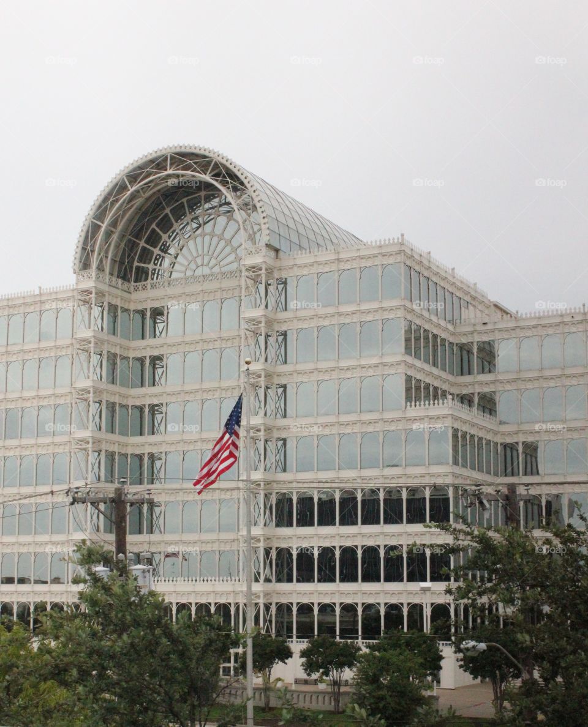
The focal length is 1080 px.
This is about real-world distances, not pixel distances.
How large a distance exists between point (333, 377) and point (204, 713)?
41.3 metres

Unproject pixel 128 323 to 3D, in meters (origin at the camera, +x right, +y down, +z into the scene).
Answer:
(-11.27, -2.74, 73.88)

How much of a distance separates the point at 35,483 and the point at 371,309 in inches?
1034

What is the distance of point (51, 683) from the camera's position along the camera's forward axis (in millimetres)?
31484

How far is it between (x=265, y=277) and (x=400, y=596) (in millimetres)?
20800

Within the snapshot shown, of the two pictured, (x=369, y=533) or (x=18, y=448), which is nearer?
(x=369, y=533)

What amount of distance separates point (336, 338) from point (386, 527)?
1190 cm

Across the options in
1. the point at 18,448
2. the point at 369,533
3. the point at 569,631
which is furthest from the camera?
the point at 18,448

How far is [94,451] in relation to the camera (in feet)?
227

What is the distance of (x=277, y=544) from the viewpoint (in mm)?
64250

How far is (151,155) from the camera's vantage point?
6994 centimetres

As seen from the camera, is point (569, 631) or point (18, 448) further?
point (18, 448)

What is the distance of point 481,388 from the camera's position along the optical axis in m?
70.0

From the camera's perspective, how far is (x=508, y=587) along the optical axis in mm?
22750

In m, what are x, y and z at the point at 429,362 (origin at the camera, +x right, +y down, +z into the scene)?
(8.31, -0.06, 66.56)

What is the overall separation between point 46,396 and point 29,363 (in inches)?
125

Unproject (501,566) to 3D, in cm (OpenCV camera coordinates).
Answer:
(451, 440, 2344)

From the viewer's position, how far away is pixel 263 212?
6625cm

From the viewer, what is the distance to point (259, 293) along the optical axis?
67.2 m

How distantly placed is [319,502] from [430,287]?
15.3 meters

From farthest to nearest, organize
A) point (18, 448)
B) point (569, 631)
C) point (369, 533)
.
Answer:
point (18, 448)
point (369, 533)
point (569, 631)

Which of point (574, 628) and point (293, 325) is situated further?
point (293, 325)

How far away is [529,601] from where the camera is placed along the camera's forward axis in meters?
21.8
